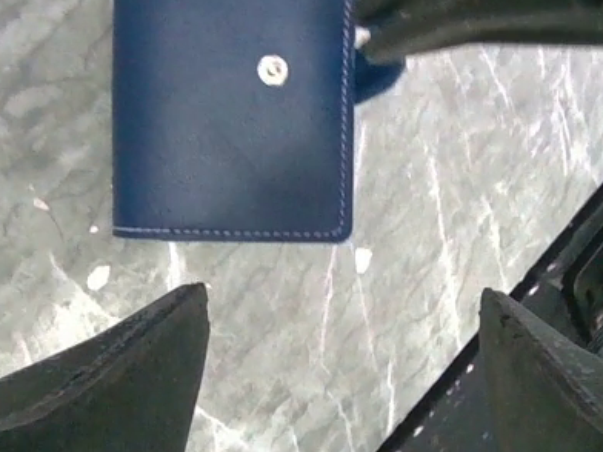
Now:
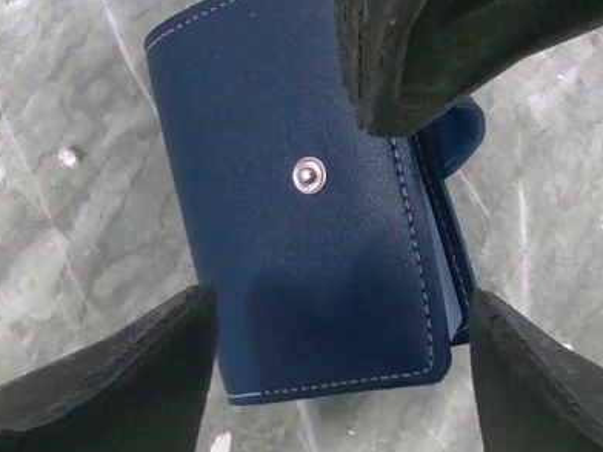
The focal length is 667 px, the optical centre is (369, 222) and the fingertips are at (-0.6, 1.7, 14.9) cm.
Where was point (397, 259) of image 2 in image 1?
[334, 147]
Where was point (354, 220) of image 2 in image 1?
[304, 115]
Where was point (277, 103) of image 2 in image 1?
[257, 5]
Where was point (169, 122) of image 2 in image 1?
out of view
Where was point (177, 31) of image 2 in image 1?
out of view
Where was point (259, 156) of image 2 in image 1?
[233, 39]
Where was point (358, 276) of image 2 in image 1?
[300, 153]
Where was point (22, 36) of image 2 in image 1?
out of view
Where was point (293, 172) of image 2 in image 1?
[260, 63]
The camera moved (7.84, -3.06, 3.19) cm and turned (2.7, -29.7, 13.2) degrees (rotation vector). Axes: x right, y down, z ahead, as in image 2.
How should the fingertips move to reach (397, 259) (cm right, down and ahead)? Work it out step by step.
Same point in image 1: (334, 147)
Lens distortion: small
With the camera's turn undone = (334, 147) rotated by (-2.7, 29.7, -13.2) degrees = (685, 140)
Shift in x = 685 - 397 = 288 px
Pixels from centre = 685 - 369 = 316 px
Depth = (focal length * move right - pixels from centre * move ahead) / shift = (667 * 7.84 - 316 * 3.19) / 288 = (5229.28 - 1008.04) / 288 = 4221.24 / 288 = 14.7 cm
Right of the camera = (x - centre x) * depth / focal length = (397 - 369) * 14.7 / 667 = 0.6 cm
Down from the camera = (y - centre y) * depth / focal length = (259 - 222) * 14.7 / 667 = 0.8 cm
From the fingertips = (right, down, depth) - fingertips = (0.6, 0.8, 14.7) - (-0.6, 1.7, 14.9) = (1.2, -0.9, -0.2) cm
Between the fingers? maybe
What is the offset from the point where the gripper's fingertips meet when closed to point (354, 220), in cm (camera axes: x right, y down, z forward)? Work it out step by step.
Same point in image 1: (304, 115)
Lens distortion: small
With the camera's turn undone = (304, 115) rotated by (-2.7, 29.7, -13.2) degrees = (642, 117)
Shift in x = 642 - 354 = 288 px
Pixels from centre = 642 - 369 = 273 px
Depth = (focal length * move right - pixels from centre * move ahead) / shift = (667 * 7.84 - 273 * 3.19) / 288 = (5229.28 - 870.87) / 288 = 4358.41 / 288 = 15.1 cm
Right of the camera = (x - centre x) * depth / focal length = (354 - 369) * 15.1 / 667 = -0.3 cm
Down from the camera = (y - centre y) * depth / focal length = (220 - 222) * 15.1 / 667 = 0.0 cm
From the fingertips = (right, down, depth) - fingertips = (-0.3, 0.0, 15.1) - (-0.6, 1.7, 14.9) = (0.3, -1.7, 0.2) cm
Between the fingers? maybe
